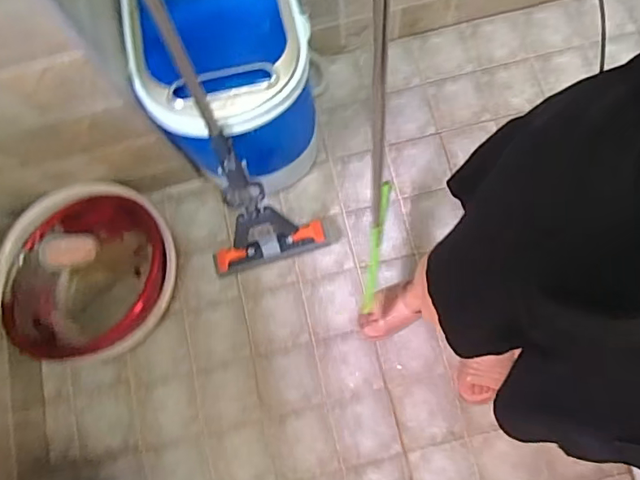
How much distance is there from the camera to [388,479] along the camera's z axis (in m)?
1.135

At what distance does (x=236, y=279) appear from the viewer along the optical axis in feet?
4.198

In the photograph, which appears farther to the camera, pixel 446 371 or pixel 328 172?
pixel 328 172

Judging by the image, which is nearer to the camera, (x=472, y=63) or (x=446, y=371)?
(x=446, y=371)

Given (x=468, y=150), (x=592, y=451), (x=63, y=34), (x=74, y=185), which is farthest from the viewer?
(x=468, y=150)

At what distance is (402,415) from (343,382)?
153 mm

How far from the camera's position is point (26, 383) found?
1167 mm

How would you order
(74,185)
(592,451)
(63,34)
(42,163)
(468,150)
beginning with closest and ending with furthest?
1. (592,451)
2. (63,34)
3. (42,163)
4. (74,185)
5. (468,150)

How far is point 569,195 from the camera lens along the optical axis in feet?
1.314

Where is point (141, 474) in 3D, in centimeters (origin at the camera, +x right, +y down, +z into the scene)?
(-42.0, 55.4, 119.8)

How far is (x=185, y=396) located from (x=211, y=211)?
1.490 feet

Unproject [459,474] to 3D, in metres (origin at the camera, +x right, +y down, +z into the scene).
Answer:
(0.312, 0.526, 1.131)

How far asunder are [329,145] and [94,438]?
0.926 meters

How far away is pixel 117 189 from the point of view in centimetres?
120.6

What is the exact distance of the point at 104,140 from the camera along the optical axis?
105.8cm

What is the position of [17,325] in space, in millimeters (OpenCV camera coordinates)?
(-645, 181, 1087)

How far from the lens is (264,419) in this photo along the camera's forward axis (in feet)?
3.880

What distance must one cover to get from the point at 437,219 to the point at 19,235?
98.5 centimetres

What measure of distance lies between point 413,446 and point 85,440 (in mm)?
772

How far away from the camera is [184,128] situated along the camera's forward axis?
91.1cm

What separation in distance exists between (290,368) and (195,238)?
1.367 ft

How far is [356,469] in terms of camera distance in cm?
114.3
